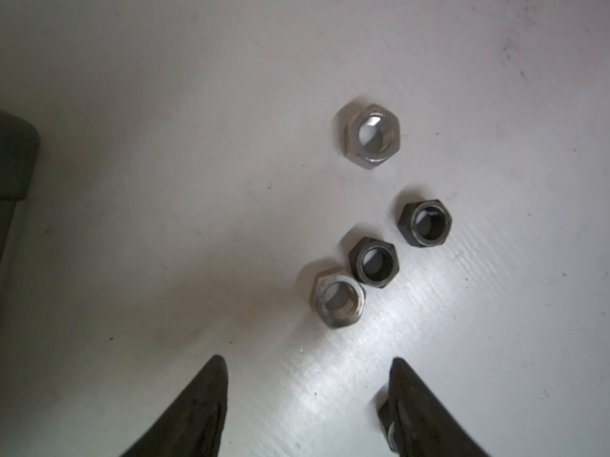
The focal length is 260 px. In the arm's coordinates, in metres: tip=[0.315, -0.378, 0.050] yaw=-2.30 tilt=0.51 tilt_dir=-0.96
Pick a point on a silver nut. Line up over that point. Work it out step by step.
Silver nut: at (337, 298)
Where the gripper would land: (302, 339)
Error right in the picture ≈ 0.017 m
Error up in the picture ≈ 0.019 m
Picture right, in the arm's axes = (cos(yaw), sin(yaw)) = (cos(-2.30), sin(-2.30)) = (-0.666, -0.746)
Picture up, in the arm's axes = (-sin(yaw), cos(yaw)) = (0.746, -0.666)
Move = error right × picture right + error up × picture up = 0.017 × (-0.666, -0.746) + 0.019 × (0.746, -0.666) = (0.003, -0.025) m
Target = tip + move = (0.315, -0.378) + (0.003, -0.025) = (0.318, -0.403) m
Length of the move = √(0.003² + (-0.025)²) = 0.025 m
Lined up already (within 0.02 m)? 0.025 ≥ 0.02, so no
